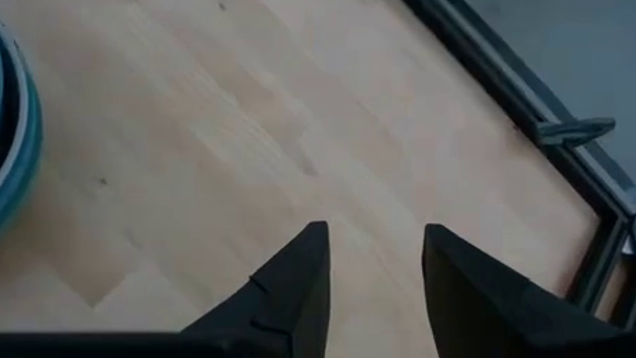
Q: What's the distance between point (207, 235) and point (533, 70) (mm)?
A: 1582 mm.
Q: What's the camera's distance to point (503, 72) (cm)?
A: 46.1 cm.
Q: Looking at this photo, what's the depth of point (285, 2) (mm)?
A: 408 mm.
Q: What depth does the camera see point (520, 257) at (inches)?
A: 16.8 in.
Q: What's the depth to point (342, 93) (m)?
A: 0.403 m.
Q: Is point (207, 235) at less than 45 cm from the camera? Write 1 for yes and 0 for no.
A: 1
